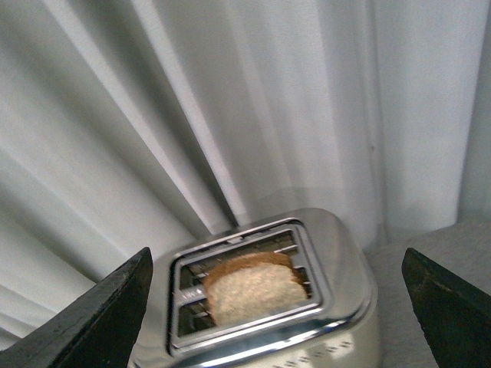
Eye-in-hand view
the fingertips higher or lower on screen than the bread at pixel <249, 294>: higher
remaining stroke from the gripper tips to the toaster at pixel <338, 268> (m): 0.141
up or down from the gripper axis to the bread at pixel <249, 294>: down
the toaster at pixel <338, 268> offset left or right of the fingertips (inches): 3.2 right
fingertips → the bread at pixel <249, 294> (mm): 211
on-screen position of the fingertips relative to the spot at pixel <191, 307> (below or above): above
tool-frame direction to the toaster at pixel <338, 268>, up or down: down
